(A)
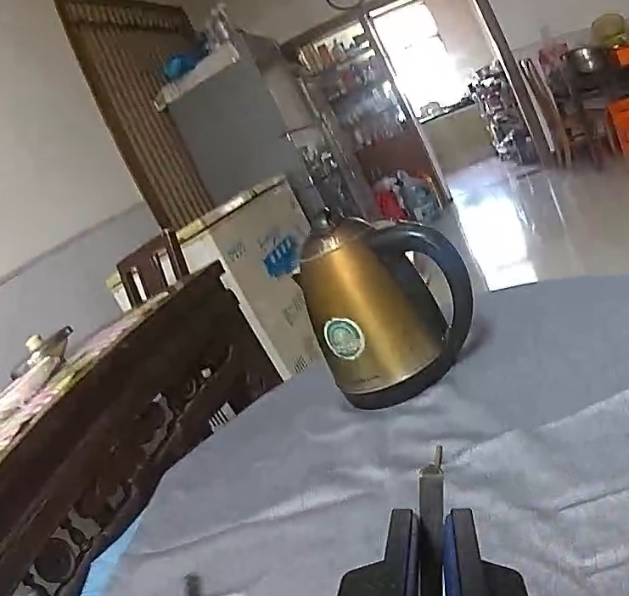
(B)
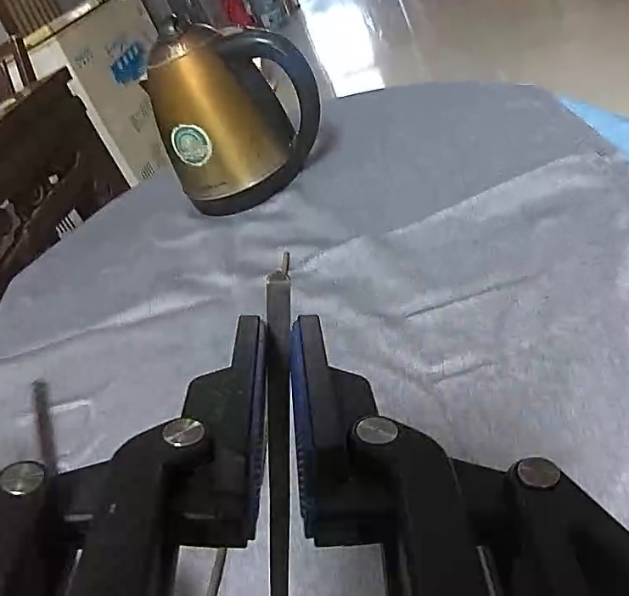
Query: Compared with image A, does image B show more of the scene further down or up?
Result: down
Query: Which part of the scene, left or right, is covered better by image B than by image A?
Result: right
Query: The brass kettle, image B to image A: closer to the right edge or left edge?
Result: right edge
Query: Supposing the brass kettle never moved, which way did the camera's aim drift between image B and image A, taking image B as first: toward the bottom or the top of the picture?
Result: the top
